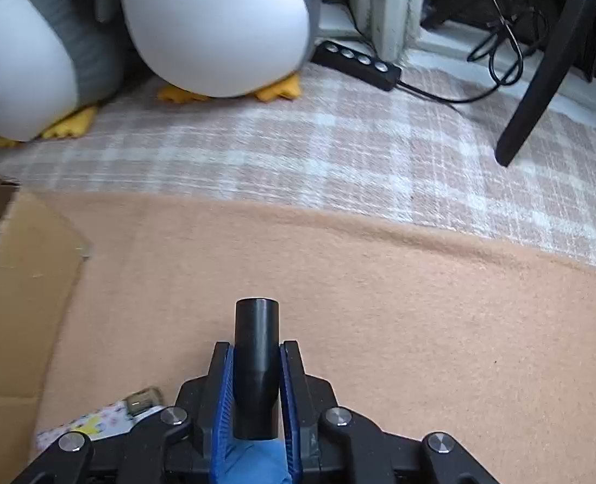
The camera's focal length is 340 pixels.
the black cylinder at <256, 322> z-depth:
112mm
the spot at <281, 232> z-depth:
169mm
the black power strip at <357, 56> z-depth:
220mm
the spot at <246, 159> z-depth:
193mm
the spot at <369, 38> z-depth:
234mm
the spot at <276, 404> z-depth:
104mm
